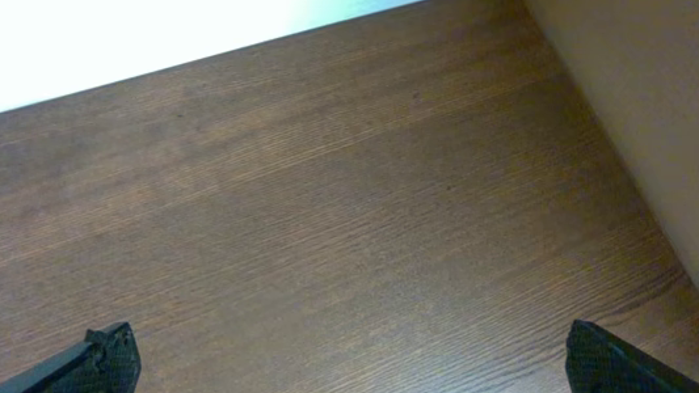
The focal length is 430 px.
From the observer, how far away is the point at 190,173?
41.2 cm

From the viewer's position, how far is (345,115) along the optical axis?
1.493ft

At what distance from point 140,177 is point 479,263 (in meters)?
0.34

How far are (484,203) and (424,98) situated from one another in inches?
5.24

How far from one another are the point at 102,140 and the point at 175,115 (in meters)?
0.07

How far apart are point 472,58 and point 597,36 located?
13.6 centimetres

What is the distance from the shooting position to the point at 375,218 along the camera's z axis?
42.5 cm

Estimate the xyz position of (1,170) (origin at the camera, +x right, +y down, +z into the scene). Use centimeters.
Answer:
(-32.4, -2.4, 38.7)

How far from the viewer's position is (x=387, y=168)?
443 millimetres

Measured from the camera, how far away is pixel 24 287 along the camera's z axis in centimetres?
36.0

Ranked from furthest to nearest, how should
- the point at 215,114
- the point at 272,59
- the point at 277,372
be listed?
1. the point at 272,59
2. the point at 215,114
3. the point at 277,372

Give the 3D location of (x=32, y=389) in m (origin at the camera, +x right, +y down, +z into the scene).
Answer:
(-0.049, 0.030, 0.065)

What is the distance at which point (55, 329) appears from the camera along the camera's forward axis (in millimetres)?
354

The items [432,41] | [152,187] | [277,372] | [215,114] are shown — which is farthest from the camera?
[432,41]

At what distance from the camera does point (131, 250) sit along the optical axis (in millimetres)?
383

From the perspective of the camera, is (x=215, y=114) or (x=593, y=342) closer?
(x=593, y=342)

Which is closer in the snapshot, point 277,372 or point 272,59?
point 277,372

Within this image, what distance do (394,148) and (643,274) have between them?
11.55 inches

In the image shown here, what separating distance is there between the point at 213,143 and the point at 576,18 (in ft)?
1.42

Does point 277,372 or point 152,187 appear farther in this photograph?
point 152,187

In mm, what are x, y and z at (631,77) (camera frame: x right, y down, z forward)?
(301, -127, 454)

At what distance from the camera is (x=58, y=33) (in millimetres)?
350

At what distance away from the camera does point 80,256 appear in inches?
14.74
